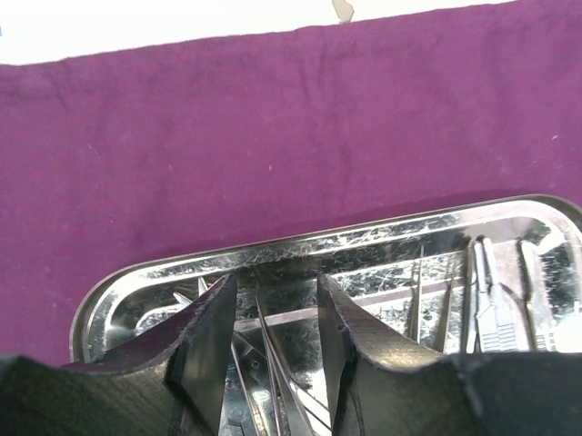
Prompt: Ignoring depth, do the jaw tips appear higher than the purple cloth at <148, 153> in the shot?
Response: no

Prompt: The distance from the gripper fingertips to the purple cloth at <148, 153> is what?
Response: around 86 millimetres

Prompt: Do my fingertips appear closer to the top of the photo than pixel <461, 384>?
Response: yes

